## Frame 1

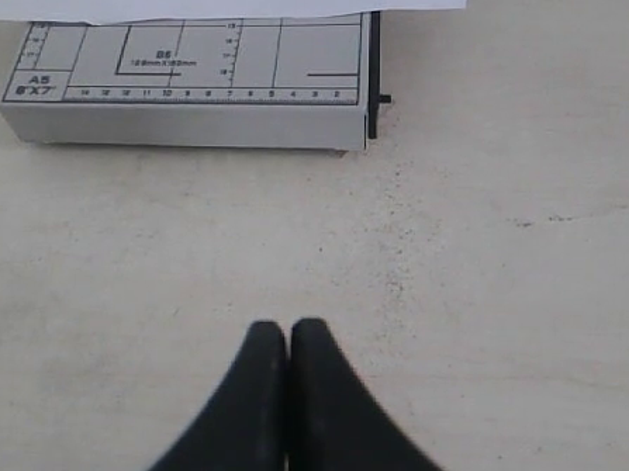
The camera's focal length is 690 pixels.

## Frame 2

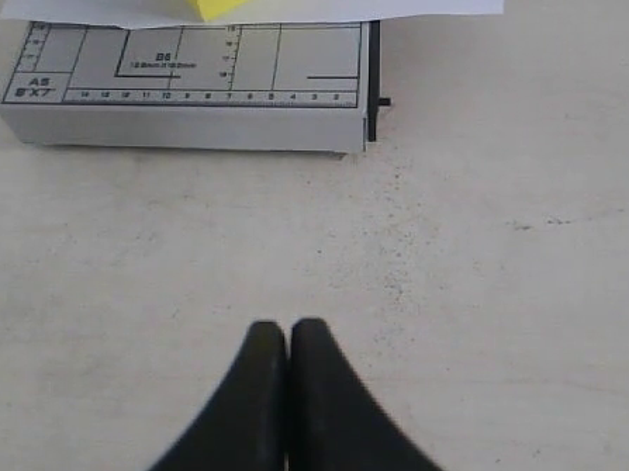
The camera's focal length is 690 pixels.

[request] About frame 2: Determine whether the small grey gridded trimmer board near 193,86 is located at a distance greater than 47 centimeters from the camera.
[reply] no
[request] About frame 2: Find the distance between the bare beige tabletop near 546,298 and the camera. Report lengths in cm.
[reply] ~30.2 centimeters
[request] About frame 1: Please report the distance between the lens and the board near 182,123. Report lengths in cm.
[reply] ~32.8 centimeters
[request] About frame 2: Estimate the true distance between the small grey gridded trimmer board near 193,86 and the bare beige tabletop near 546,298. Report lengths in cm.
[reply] ~18.5 centimeters
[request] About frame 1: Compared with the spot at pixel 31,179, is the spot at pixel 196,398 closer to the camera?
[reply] yes
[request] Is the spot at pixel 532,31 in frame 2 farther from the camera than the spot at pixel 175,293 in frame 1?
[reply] yes
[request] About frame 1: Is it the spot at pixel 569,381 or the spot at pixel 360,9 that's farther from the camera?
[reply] the spot at pixel 360,9
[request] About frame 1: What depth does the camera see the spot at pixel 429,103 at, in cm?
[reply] ~35.3 centimeters
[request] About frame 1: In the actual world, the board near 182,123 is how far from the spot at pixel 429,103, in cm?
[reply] ~12.6 centimeters
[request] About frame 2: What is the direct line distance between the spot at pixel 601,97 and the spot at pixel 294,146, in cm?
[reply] ~15.5 centimeters
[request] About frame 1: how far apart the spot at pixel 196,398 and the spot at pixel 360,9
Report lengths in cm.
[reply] ~19.8 centimeters
